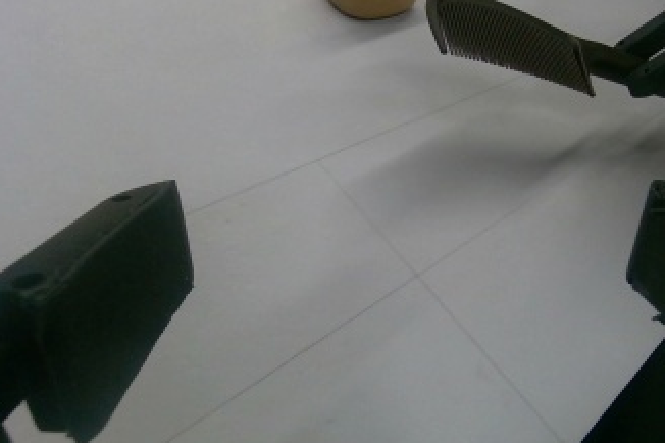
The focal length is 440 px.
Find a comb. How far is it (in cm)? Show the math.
Pixel: (488, 33)
Opposite edges: (523, 72), (538, 21)
Size in pixels = √((538 − 523)² + (72 − 21)²) = 53 px
Physical size ≈ 3.1 cm
Depth = focal length × physical size ÷ size in pixels = 440 × 3.1 ÷ 53 = 25.7 cm
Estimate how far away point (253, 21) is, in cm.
32.9
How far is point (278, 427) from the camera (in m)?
0.178
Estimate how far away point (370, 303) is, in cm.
21.9
